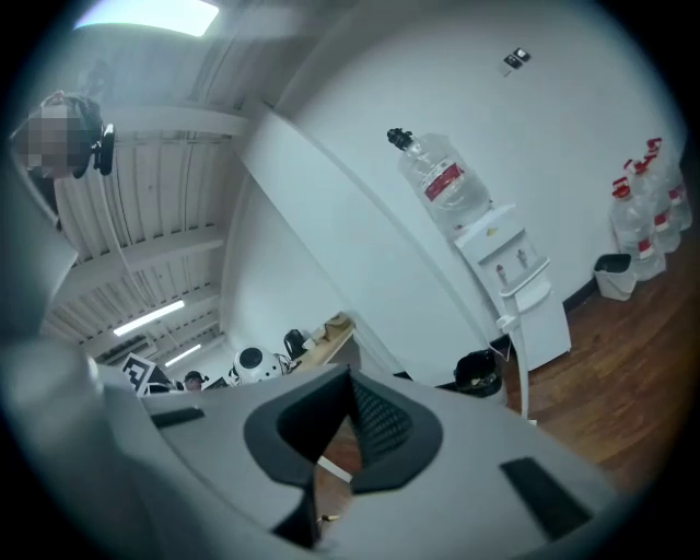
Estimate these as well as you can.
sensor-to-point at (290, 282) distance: 172.6 cm
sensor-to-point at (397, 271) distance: 83.2 cm
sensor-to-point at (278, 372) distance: 105.0 cm
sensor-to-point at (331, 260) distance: 102.5 cm
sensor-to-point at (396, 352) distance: 100.1 cm
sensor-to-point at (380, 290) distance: 92.0 cm
